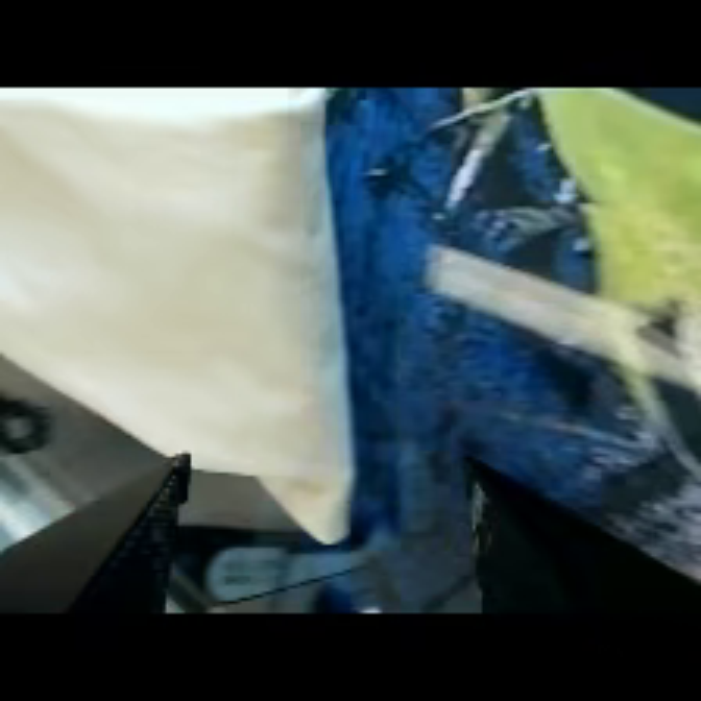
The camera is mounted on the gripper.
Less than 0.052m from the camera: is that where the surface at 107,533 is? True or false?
false

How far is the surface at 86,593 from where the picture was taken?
11.4cm

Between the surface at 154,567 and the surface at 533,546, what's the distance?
7.4cm

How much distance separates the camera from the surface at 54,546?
11.7cm

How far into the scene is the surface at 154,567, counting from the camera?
14.6cm

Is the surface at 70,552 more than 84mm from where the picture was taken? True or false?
true

